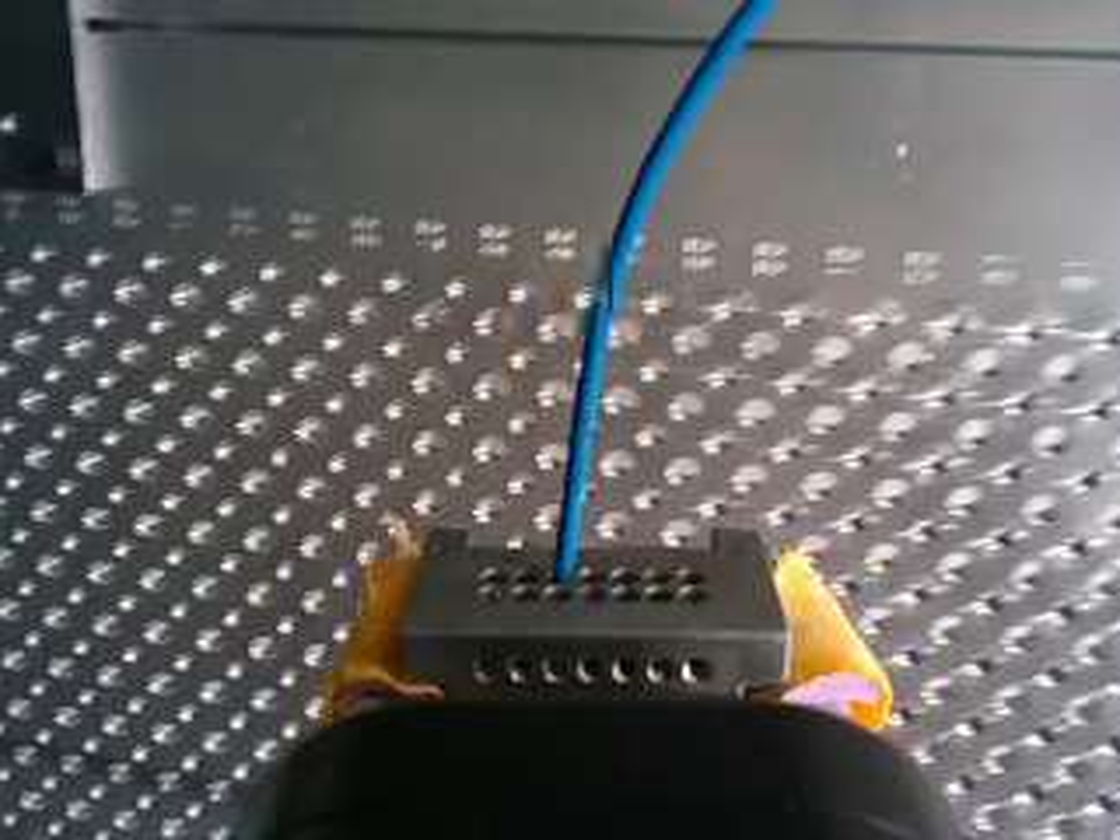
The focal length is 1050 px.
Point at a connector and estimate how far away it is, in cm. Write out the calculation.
Position in the image: (593, 607)
Edge pixels: (404, 614), (782, 614)
Size in pixels = 782 − 404 = 378 px
Real size ≈ 4.1 cm
Distance = focal length × real size / size in pixels = 1050 × 4.1 / 378 = 11.4 cm
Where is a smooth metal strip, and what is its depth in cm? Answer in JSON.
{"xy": [883, 120], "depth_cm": 27.8}
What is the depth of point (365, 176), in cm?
31.2
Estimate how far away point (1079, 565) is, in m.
0.298
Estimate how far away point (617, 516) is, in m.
0.325
